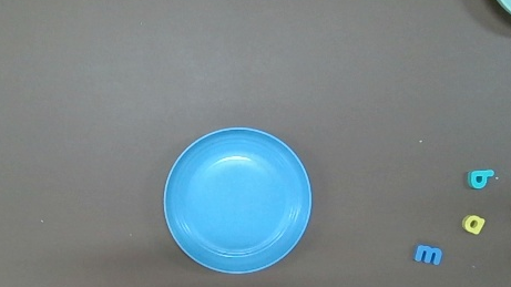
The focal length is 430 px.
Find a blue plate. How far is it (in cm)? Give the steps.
Position in the image: (238, 190)
Edges: (164, 200), (310, 200)
Size in pixels = 310 − 164 = 146 px
Physical size ≈ 19.6 cm
Depth = focal length × physical size ÷ size in pixels = 430 × 19.6 ÷ 146 = 57.7 cm
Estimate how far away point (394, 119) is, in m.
0.586
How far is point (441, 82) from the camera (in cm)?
57.9
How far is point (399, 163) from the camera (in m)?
0.593
